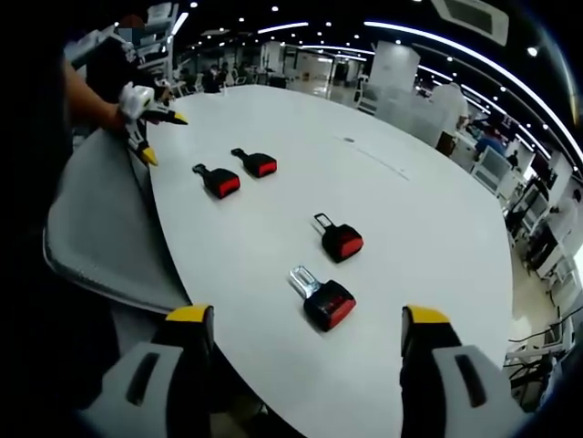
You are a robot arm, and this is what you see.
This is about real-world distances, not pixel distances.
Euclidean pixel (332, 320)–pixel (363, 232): 6.9in
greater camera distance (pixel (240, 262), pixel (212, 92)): pixel (212, 92)
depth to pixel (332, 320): 7.6in
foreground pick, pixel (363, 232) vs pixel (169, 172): pixel (363, 232)
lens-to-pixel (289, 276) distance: 9.9in
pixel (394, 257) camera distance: 11.4in
